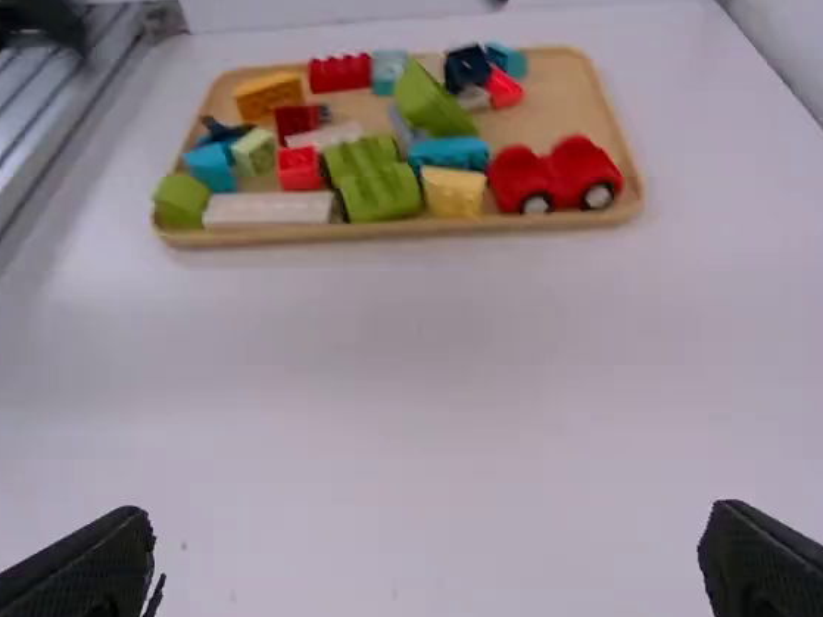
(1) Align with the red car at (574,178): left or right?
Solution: right
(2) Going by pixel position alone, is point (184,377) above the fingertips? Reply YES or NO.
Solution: YES
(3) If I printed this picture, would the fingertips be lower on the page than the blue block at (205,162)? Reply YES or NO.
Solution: YES
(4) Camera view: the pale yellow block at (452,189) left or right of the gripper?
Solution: right
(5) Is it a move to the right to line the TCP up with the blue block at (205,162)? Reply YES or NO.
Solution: NO
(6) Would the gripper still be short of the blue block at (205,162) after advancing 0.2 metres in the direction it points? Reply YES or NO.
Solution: YES
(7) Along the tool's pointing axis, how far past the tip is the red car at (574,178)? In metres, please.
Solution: 0.352 metres
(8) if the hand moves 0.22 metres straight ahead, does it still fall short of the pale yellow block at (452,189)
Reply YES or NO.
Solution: YES
